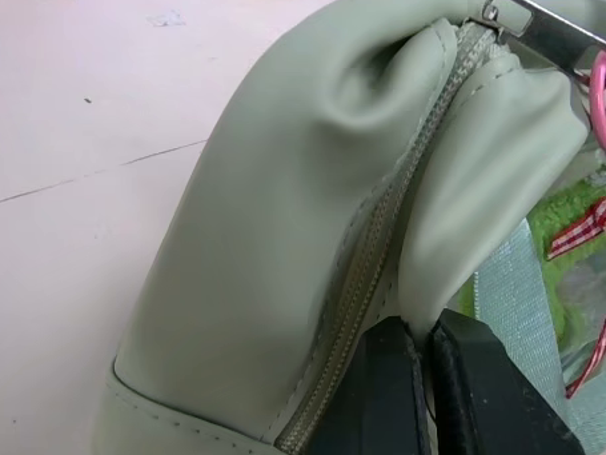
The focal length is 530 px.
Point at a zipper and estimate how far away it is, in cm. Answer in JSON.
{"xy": [340, 336], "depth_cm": 10.0}
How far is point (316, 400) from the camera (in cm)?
10.2
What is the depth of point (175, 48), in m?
0.36
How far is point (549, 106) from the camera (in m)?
0.10
